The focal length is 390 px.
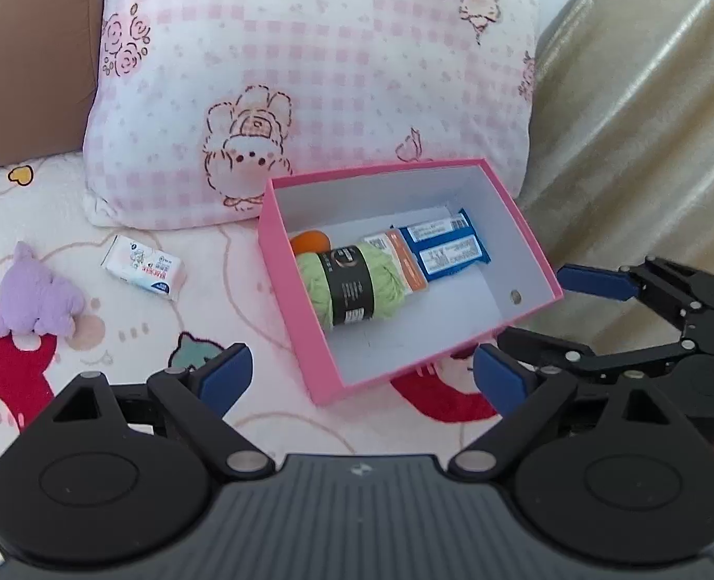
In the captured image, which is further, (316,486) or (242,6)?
(242,6)

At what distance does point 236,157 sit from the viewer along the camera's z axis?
38.0cm

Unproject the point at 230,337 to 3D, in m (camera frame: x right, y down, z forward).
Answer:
(-0.128, 0.049, 0.378)

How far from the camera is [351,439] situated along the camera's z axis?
14.63 inches

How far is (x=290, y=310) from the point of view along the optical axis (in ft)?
1.216

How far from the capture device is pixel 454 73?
0.436 meters

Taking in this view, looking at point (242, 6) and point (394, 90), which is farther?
point (394, 90)

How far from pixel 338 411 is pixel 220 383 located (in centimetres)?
28.6

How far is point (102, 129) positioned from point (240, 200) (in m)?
0.179

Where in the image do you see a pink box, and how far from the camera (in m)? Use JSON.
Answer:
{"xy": [298, 322], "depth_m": 0.354}

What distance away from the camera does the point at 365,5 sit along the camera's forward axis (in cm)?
34.6

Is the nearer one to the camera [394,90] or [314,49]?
[314,49]

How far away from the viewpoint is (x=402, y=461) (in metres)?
0.063

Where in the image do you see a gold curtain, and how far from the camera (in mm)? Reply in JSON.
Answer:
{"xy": [667, 145], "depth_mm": 484}

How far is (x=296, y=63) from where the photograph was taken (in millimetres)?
363

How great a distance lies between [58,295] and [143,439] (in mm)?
344

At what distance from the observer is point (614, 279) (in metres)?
0.209

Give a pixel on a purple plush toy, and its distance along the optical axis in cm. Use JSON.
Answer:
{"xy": [35, 296], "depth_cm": 28.4}

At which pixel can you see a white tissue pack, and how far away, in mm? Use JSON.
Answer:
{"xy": [144, 268], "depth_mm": 352}

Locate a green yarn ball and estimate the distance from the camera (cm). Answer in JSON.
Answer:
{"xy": [355, 283], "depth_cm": 37.3}

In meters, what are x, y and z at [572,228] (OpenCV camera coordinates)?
(0.451, -0.121, 0.717)

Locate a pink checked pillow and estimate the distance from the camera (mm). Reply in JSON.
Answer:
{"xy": [314, 73], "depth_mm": 376}

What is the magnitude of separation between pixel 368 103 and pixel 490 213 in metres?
0.210
